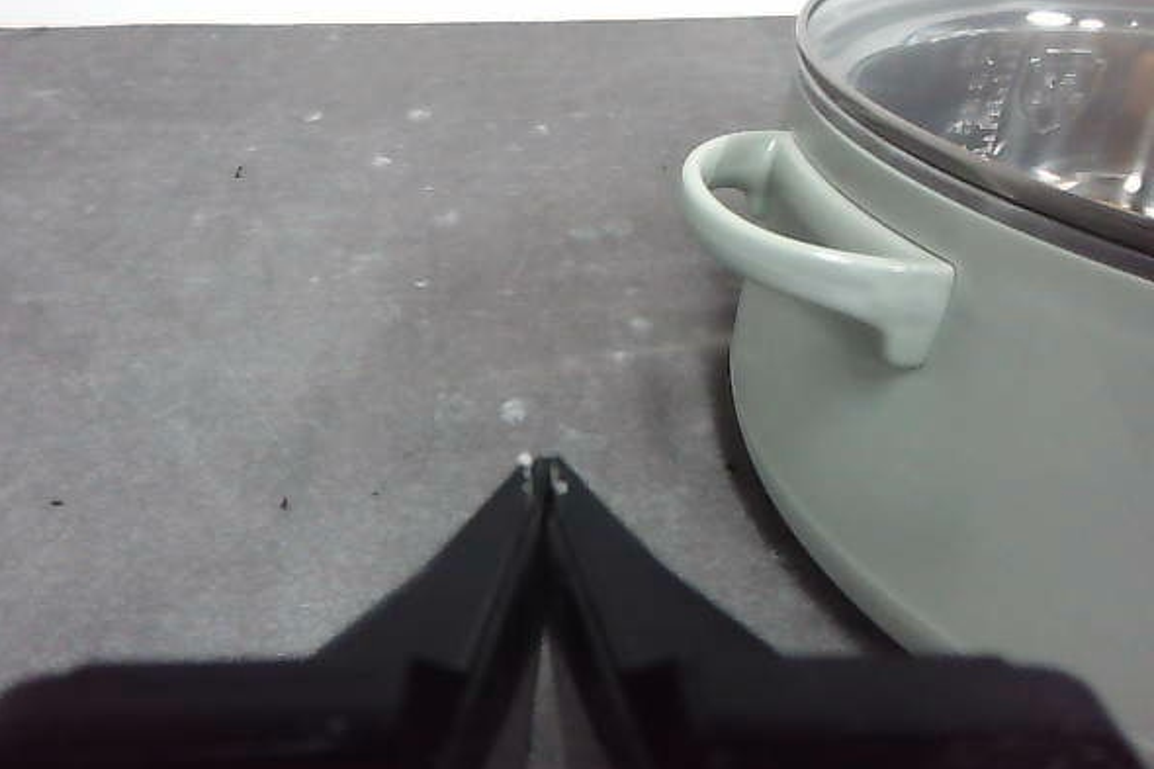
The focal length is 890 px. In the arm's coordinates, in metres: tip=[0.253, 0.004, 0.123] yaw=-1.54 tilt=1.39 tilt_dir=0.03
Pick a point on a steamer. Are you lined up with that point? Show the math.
Steamer: pixel (959, 406)
Going straight down, the gripper lands: below the image
Gap right in the image ≈ 0.086 m
Gap up in the image ≈ 0.047 m
Image right, in the arm's axes = (cos(yaw), sin(yaw)) = (cos(-1.54), sin(-1.54)) = (0.031, -1.000)
Image up, in the arm's axes = (-sin(yaw), cos(yaw)) = (1.000, 0.031)
Move = gap right * image right + gap up * image up = 0.086 * (0.031, -1.000) + 0.047 * (1.000, 0.031) = (0.050, -0.085) m
Goal = tip + move = (0.253, 0.004) + (0.050, -0.085) = (0.303, -0.081) m
Distance to move = sqrt(0.050^2 + (-0.085)^2) = 0.099 m
Lined up (within 0.02 m)? 0.099 >= 0.02, so no
